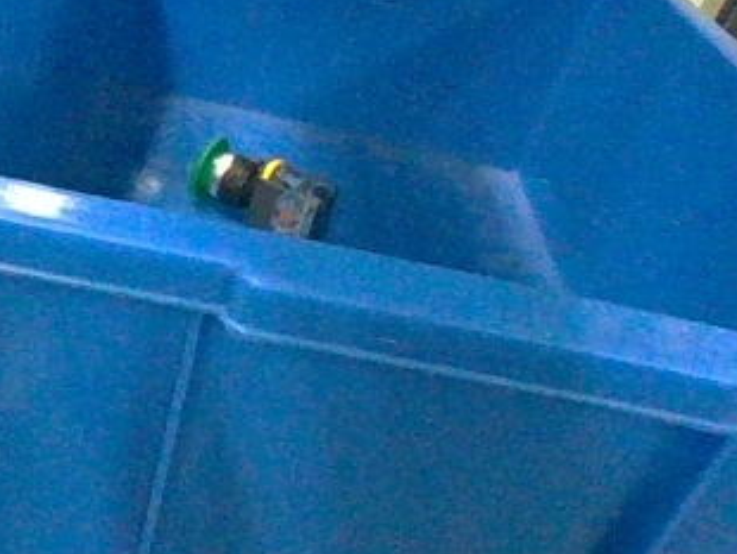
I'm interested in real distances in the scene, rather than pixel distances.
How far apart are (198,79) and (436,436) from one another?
49.5 cm

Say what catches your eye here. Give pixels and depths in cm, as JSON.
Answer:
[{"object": "green button", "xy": [257, 184], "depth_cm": 52.5}]

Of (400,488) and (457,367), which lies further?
(400,488)

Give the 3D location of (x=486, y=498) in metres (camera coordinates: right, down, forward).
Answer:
(0.031, 0.059, 0.256)

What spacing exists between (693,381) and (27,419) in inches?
6.34

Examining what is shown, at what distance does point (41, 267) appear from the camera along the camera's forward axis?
0.662ft

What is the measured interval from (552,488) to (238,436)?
83 millimetres

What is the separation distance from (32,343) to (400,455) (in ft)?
0.316

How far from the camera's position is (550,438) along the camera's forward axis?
9.60 inches

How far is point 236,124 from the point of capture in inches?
26.44

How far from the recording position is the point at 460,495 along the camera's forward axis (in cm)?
25.4

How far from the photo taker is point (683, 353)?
0.228 metres

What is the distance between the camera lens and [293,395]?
232mm

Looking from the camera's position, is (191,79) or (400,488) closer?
(400,488)

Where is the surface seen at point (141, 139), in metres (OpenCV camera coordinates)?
(-0.150, -0.091, 0.621)

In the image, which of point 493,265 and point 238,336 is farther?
point 493,265

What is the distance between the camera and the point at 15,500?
254mm

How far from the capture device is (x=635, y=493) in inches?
10.07
